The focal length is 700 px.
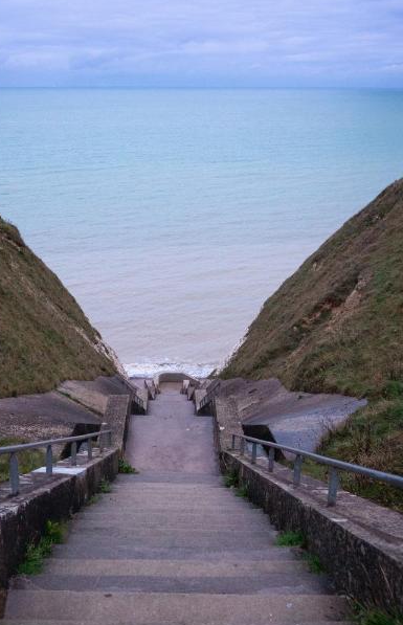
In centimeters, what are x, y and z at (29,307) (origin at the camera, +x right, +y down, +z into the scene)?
(-526, -16, 2123)

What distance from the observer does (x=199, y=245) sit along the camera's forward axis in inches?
2472

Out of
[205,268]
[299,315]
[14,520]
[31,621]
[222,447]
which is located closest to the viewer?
[31,621]

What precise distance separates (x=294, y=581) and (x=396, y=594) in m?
1.27

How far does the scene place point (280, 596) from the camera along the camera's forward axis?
168 inches

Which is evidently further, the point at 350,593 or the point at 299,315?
the point at 299,315

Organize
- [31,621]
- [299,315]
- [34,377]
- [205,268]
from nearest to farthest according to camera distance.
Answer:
[31,621], [34,377], [299,315], [205,268]

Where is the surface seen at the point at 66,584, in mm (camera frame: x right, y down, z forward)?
(-898, 1809, 4611)

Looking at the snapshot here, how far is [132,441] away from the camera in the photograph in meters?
16.2

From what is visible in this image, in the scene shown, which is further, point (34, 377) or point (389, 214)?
point (389, 214)

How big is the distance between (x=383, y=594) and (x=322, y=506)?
5.74 feet

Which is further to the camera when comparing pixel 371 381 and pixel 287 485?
pixel 371 381

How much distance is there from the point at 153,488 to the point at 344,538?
646 centimetres

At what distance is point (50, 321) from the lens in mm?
21844

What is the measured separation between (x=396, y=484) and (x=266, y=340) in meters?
20.2

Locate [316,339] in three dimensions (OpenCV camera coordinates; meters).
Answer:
(3.14, 0.75, 19.28)

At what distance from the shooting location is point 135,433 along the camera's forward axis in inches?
666

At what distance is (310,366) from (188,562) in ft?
39.9

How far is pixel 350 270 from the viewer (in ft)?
73.8

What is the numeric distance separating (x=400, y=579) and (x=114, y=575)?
212 cm

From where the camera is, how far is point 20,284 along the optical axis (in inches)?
894

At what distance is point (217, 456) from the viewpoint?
15.1 metres

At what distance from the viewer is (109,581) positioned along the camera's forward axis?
469cm
